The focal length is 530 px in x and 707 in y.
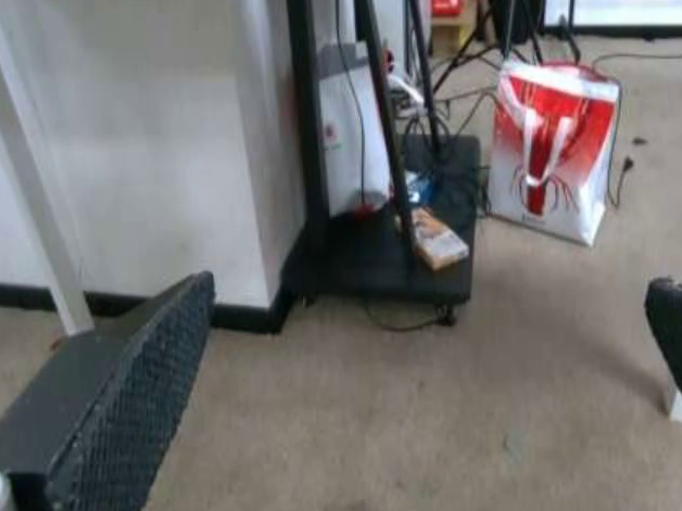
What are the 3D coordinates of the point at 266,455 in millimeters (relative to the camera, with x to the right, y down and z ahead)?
(-126, 256, 906)

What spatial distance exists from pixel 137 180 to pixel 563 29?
2196mm

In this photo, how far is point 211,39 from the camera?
2.991 ft

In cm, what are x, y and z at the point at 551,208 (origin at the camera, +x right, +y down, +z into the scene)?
(51.8, -8.6, 126.8)

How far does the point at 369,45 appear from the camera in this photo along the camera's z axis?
973 millimetres

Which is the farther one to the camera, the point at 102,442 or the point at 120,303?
the point at 120,303

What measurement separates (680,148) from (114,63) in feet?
5.317

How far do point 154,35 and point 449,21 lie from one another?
5.533 feet

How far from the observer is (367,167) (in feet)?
3.859

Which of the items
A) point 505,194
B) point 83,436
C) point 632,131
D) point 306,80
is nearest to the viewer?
point 83,436

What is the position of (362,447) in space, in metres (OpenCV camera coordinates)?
(0.036, 0.246, 0.894)

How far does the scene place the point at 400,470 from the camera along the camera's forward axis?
85.3cm

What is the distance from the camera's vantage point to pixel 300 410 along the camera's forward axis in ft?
3.184

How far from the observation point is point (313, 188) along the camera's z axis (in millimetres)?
1106

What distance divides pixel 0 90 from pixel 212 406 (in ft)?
1.833

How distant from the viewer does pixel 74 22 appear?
96.1 cm

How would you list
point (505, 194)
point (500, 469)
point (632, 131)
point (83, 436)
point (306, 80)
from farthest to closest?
point (632, 131), point (505, 194), point (306, 80), point (500, 469), point (83, 436)

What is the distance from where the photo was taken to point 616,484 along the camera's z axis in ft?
2.583

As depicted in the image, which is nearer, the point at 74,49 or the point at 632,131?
the point at 74,49

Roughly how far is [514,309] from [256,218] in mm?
558

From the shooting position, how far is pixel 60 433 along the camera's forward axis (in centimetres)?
7.4

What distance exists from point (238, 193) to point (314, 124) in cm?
18.1

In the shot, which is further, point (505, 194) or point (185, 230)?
point (505, 194)
